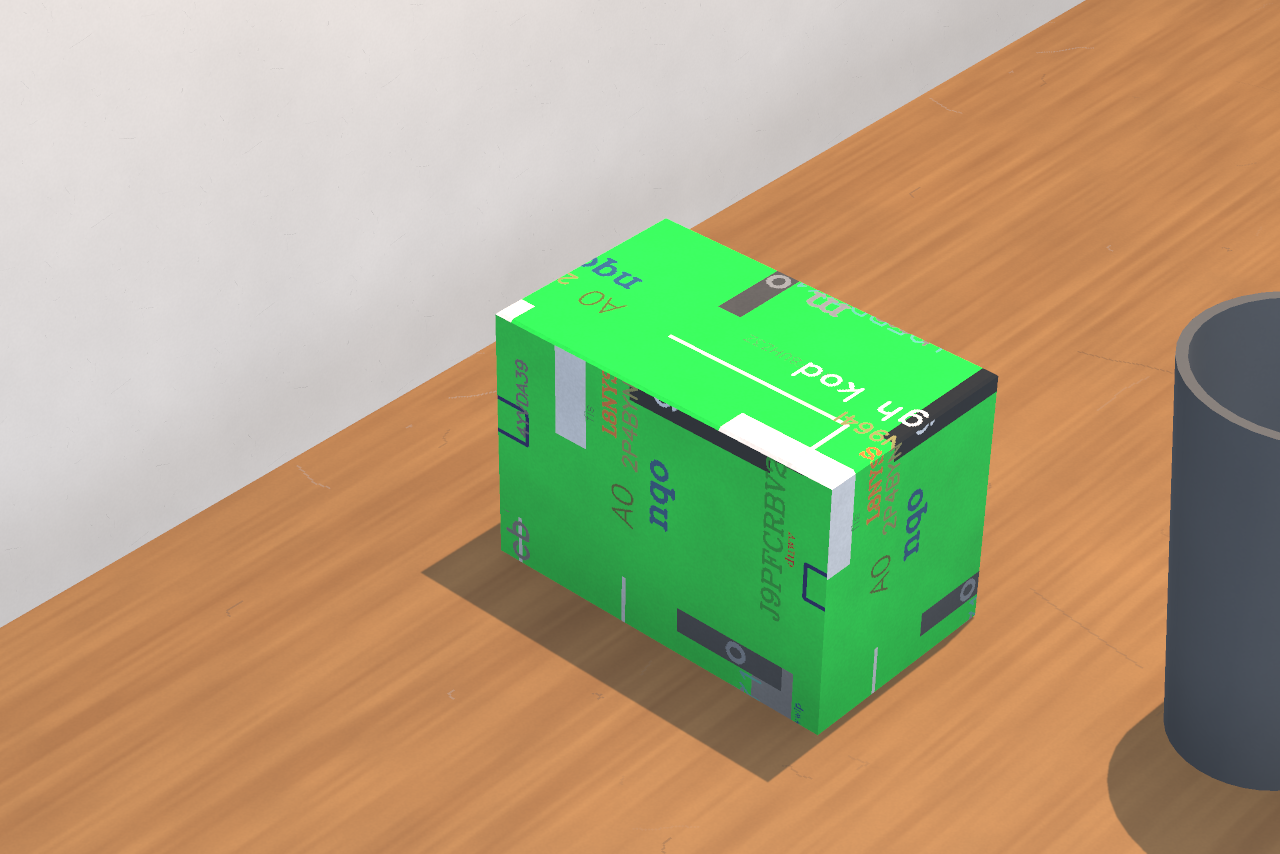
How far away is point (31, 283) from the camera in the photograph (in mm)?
768

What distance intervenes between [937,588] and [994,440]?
0.103 meters

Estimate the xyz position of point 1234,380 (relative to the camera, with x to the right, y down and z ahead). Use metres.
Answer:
(0.148, -0.012, 0.703)

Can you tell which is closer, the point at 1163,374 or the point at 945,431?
the point at 945,431

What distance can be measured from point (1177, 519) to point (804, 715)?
11.1cm

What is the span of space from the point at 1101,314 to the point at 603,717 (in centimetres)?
25.0

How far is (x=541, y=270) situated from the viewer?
0.940 m

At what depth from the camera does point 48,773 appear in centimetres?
71.7

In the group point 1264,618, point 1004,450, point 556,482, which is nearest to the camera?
point 1264,618

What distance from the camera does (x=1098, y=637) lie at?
2.511ft

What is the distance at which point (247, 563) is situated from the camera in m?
0.789

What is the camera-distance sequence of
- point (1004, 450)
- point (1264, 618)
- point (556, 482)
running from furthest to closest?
point (1004, 450) > point (556, 482) > point (1264, 618)

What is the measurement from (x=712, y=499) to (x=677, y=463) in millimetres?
13

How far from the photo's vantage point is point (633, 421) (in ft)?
2.386

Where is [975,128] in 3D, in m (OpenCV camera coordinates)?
(0.118, -0.105, 0.996)

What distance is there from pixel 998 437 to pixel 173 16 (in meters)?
0.270

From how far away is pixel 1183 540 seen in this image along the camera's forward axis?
688 millimetres

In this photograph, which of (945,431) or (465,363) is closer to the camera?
(945,431)

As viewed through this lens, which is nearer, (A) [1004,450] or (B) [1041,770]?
(B) [1041,770]

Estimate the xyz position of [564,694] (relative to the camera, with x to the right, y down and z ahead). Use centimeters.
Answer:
(-2.0, 7.0, 74.4)

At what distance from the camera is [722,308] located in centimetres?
75.0

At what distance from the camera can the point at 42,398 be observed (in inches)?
31.04

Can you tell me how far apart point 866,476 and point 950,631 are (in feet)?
0.282
